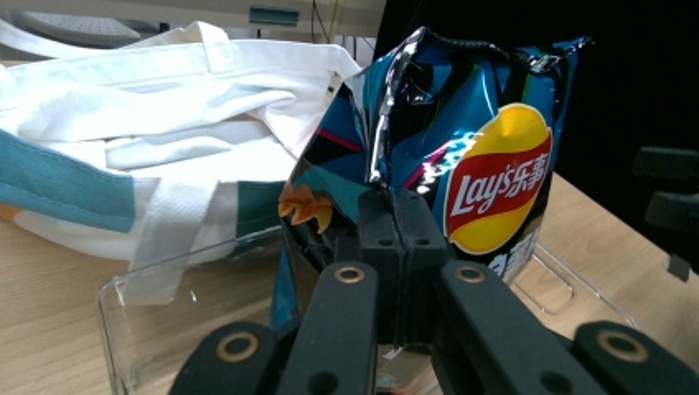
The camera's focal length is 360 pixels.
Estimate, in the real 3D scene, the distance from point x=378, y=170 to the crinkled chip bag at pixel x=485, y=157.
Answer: roughly 0.046 m
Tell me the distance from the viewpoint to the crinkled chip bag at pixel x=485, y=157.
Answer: Its depth is about 0.130 m.
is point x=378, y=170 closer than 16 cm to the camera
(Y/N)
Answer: Y
